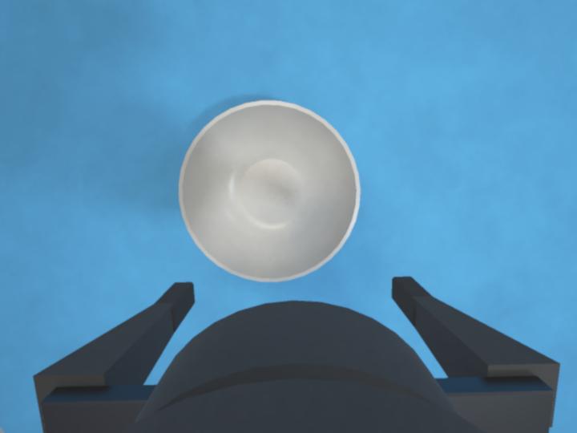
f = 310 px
How far away does the spot at (466, 30) sit from the point where this was shot? Answer in a sentence. Answer: It's roughly 10.4 inches from the lens.
does the camera sit more than 20 inches from the bowl near (269, 191) Answer: No
Find the depth of the spot at (25, 143). Answer in a sentence. Answer: That's 11.1 inches.
Give me the range from the camera to the spot at (476, 136). Answer in a sentence. Answer: That's 11.0 inches.
Taking depth into account, what's the distance between the spot at (25, 143) and the bowl near (269, 191)? Answer in a sentence. Answer: They're about 8.9 inches apart.
How far would I have to move to get from the spot at (296, 245) to the spot at (466, 30) in a straight line? Tell me briefly. Answer: Roughly 9.2 inches in a straight line.
